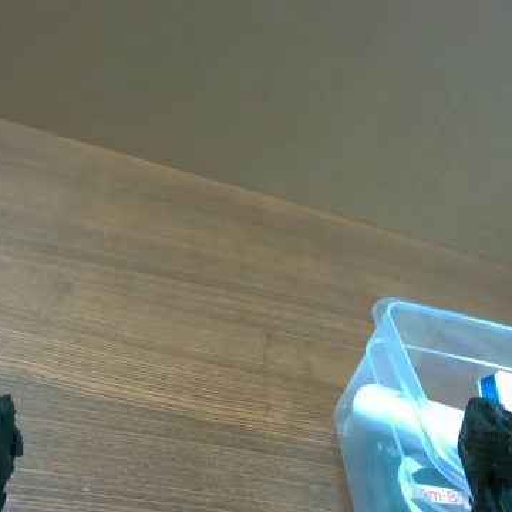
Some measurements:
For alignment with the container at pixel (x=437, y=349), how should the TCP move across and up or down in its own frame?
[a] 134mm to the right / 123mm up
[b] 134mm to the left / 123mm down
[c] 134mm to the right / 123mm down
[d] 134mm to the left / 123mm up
c
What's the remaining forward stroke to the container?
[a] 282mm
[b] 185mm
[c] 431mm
b
